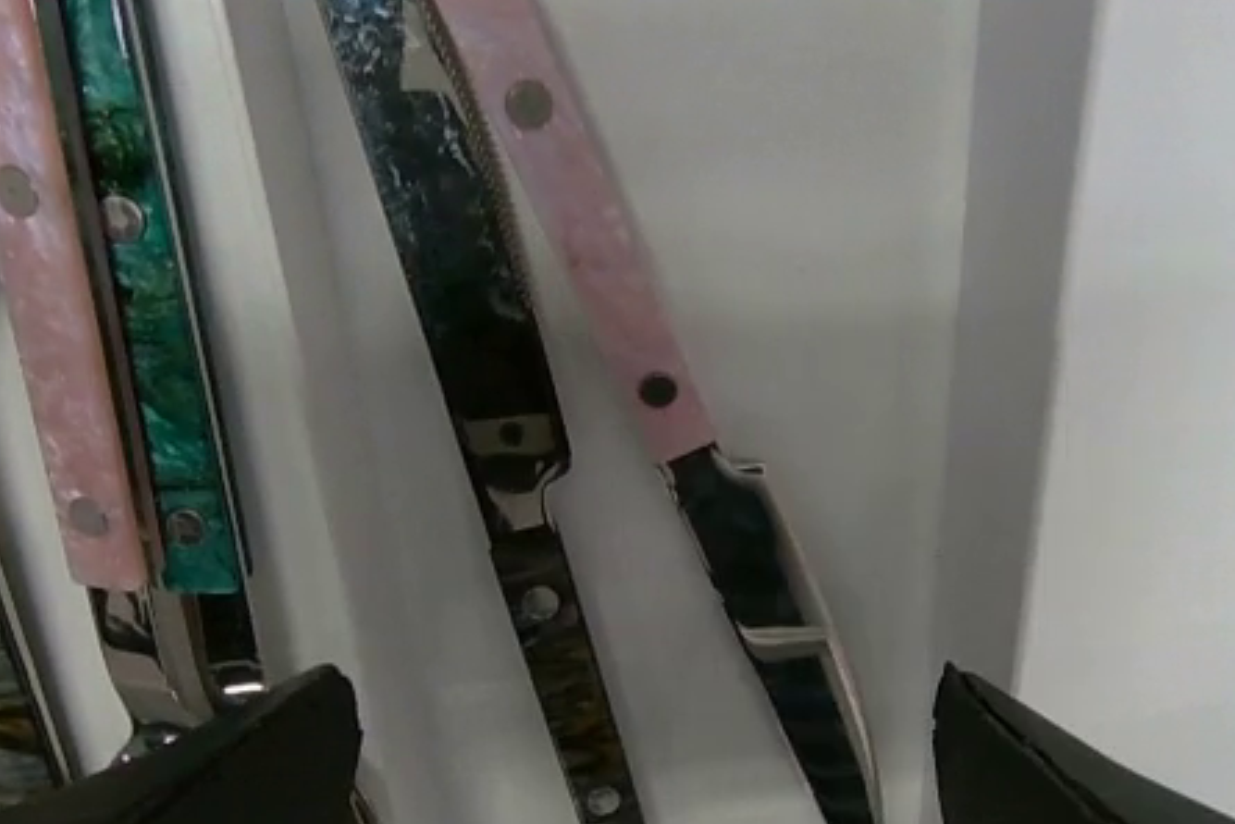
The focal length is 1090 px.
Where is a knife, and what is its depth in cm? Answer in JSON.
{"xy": [420, 126], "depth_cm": 15.2}
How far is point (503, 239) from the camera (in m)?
0.161
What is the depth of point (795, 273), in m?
0.175
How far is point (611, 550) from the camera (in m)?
0.193
